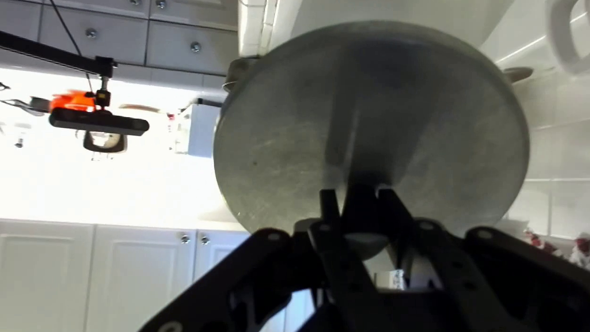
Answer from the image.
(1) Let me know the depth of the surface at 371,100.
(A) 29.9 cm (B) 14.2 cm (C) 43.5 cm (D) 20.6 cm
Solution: B
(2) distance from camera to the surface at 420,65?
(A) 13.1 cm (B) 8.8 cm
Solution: A
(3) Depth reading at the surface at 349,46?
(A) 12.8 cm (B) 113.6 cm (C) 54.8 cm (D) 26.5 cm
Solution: A
